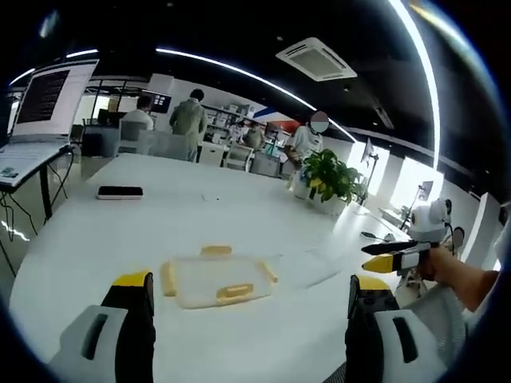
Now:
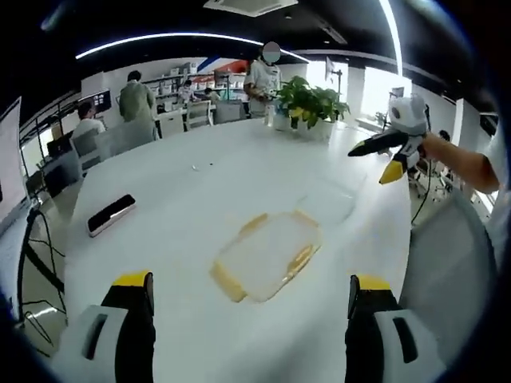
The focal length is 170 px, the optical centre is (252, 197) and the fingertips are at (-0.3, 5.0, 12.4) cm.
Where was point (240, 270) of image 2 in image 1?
[182, 277]
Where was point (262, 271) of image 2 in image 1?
[199, 287]
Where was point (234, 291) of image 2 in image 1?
[167, 286]
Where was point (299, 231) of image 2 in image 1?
[253, 275]
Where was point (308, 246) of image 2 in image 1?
[248, 285]
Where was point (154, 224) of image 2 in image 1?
[146, 217]
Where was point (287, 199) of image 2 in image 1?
[262, 250]
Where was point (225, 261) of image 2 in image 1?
[176, 266]
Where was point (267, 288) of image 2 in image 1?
[193, 300]
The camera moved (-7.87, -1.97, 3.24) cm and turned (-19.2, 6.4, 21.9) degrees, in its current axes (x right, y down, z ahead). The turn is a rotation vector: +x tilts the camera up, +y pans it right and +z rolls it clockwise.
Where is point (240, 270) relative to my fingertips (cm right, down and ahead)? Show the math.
Match in image 1: (182, 277)
Lens distortion: large, but it has little effect on this depth
Without the rotation = (182, 277) rotated by (19.2, -6.4, -21.9) degrees = (191, 239)
Disparity in x = 191 − 240 = -49 px
Pixels from centre = 191 − 252 = -61 px
Depth = (focal length × move right − pixels from centre × move ahead) / disparity = (170 × (-7.87) − (-61) × 3.24) / (-49) = (-1337.9 − (-197.64)) / (-49) = -1140.26 / (-49) = 23.3 cm
Right of the camera ≈ -1.9 cm
Down from the camera ≈ 10.9 cm
Offset = (right, down, depth) − fingertips = (-1.9, 10.9, 23.3) − (-0.3, 5.0, 12.4) = (-1.6, 5.9, 10.9) cm
Between the fingers? no
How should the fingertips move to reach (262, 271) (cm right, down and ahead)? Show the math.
Match in image 1: (199, 287)
Lens distortion: large, but it has little effect on this depth
Without the rotation = (199, 287) rotated by (19.2, -6.4, -21.9) degrees = (210, 240)
Disparity in x = 210 − 262 = -52 px
Pixels from centre = 210 − 252 = -42 px
Depth = (focal length × move right − pixels from centre × move ahead) / disparity = (170 × (-7.87) − (-42) × 3.24) / (-52) = (-1337.9 − (-136.08)) / (-52) = -1201.82 / (-52) = 23.1 cm
Right of the camera ≈ 1.4 cm
Down from the camera ≈ 10.9 cm
Offset = (right, down, depth) − fingertips = (1.4, 10.9, 23.1) − (-0.3, 5.0, 12.4) = (1.7, 5.9, 10.7) cm
Between the fingers? no
